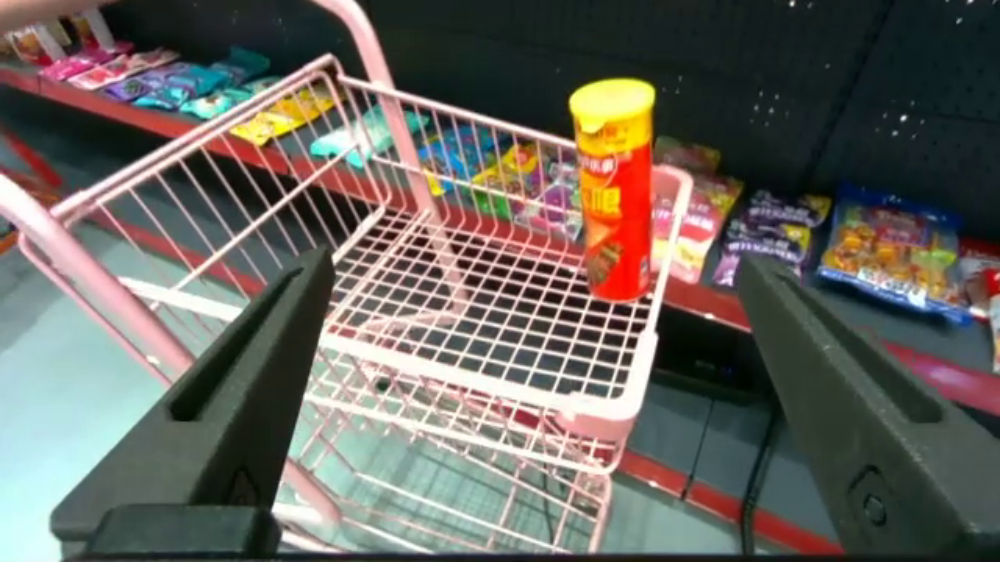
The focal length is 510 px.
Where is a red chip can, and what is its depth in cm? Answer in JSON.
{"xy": [613, 102], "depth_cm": 42.4}
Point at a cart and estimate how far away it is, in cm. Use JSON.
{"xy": [394, 439], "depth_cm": 110.0}
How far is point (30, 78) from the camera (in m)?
1.331
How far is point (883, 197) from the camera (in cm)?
76.6
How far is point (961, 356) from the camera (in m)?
0.597
